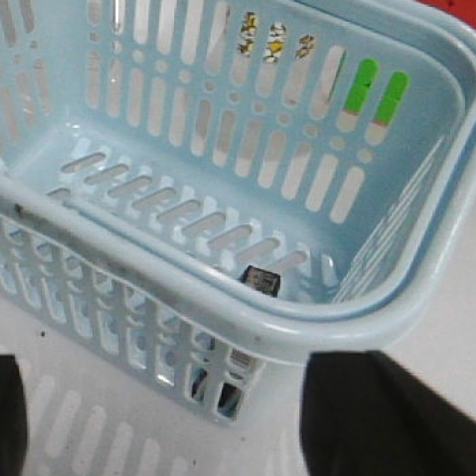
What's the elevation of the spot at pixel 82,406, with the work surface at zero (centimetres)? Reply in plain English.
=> It's 0.0 cm up.
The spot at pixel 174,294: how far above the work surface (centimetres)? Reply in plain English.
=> It's 18.3 cm up.
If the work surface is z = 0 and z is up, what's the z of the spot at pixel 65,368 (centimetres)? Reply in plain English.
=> It's 0.0 cm up.
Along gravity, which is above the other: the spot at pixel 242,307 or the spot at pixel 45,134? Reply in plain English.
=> It's the spot at pixel 242,307.
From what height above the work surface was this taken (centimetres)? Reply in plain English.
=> The camera is at 39.8 cm.
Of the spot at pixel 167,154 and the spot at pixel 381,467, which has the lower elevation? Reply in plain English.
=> It's the spot at pixel 167,154.
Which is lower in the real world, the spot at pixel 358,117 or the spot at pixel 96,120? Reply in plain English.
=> The spot at pixel 96,120 is lower.
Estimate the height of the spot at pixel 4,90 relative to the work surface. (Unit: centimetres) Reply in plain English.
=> Its height is 7.9 cm.
